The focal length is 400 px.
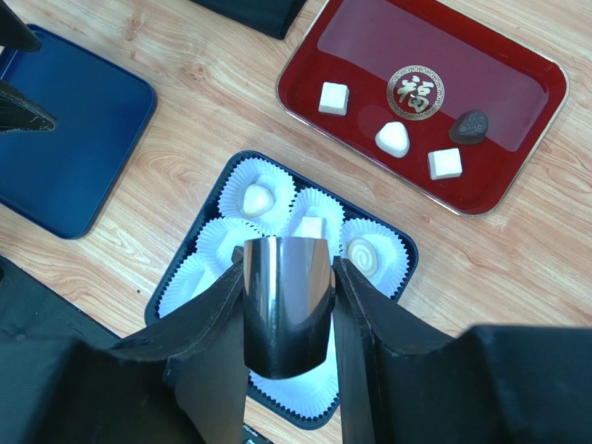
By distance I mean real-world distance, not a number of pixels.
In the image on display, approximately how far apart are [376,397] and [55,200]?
445 millimetres

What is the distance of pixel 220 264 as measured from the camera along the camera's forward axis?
37.7 cm

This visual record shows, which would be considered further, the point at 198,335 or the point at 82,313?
the point at 82,313

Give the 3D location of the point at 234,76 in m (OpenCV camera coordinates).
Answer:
(-0.064, -0.151, 0.411)

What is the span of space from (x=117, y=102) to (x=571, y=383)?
1.523ft

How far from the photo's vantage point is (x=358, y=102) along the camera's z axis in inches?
15.51

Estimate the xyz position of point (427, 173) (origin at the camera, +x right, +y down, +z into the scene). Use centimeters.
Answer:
(12.7, -4.7, 38.3)

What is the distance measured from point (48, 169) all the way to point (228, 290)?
0.408m

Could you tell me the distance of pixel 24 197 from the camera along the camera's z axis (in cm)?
42.3

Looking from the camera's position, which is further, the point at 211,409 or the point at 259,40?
the point at 259,40

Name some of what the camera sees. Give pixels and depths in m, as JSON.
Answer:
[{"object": "red tray", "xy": [496, 74], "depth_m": 0.383}, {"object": "cream heart", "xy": [256, 200], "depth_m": 0.381}, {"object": "cream swirled round", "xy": [363, 255], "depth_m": 0.373}, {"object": "white chocolate cube", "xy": [333, 97], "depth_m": 0.382}, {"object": "cream cube", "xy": [310, 227], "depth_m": 0.374}]

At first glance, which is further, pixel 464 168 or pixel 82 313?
pixel 82 313

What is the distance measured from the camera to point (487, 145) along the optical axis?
0.379 meters

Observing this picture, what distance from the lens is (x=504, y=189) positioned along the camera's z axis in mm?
363

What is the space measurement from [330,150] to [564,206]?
22.6cm

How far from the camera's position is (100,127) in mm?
420

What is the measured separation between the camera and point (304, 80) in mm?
400

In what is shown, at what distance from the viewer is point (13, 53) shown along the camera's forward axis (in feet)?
1.425
